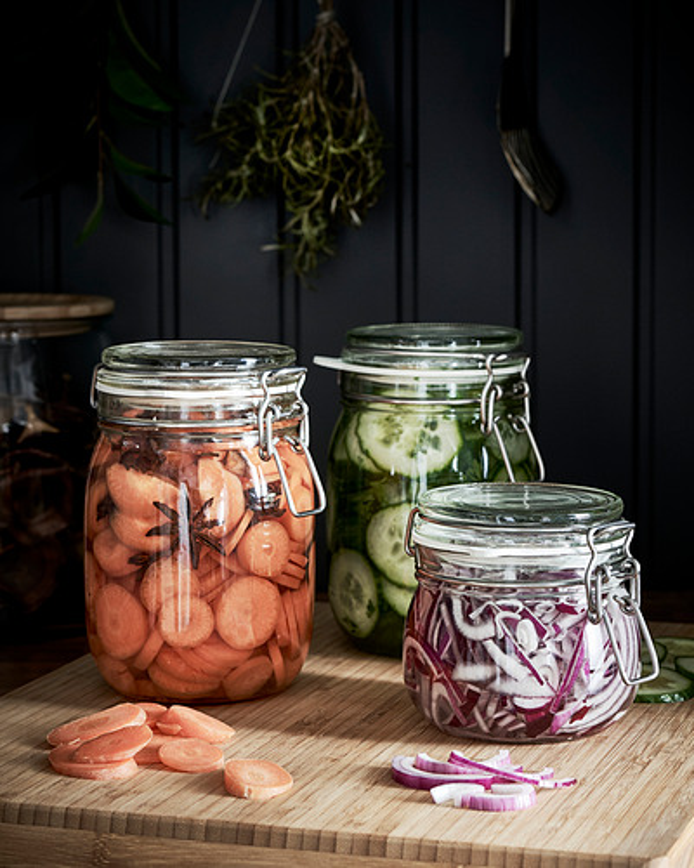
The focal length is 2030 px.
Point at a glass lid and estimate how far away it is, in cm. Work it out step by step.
Location: (519, 506)
Edges: (419, 504), (621, 507)
Size in the image = √((621 - 419)² + (507 - 504)²) = 202 px
Actual size ≈ 9.1 cm
Depth = focal length × actual size / size in the image = 2030 × 9.1 / 202 = 91.5 cm
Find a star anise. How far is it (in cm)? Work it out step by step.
Location: (188, 526)
Edges: (155, 500), (222, 554)
Size in the image = √((222 - 155)² + (554 - 500)²) = 86 px
Actual size ≈ 4.0 cm
Depth = focal length × actual size / size in the image = 2030 × 4.0 / 86 = 94.4 cm
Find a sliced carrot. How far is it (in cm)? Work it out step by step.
Location: (96, 724)
Edges: (45, 738), (143, 710)
Size in the image = √((143 - 45)² + (738 - 710)²) = 102 px
Actual size ≈ 4.4 cm
Depth = focal length × actual size / size in the image = 2030 × 4.4 / 102 = 87.6 cm
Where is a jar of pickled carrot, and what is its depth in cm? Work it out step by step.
Location: (200, 521)
Edges: (200, 344), (200, 702)
Size in the image = 702 - 344 = 358 px
Actual size ≈ 16.6 cm
Depth = focal length × actual size / size in the image = 2030 × 16.6 / 358 = 94.1 cm
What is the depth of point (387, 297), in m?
1.231
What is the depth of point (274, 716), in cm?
93.9
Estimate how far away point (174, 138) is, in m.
1.243
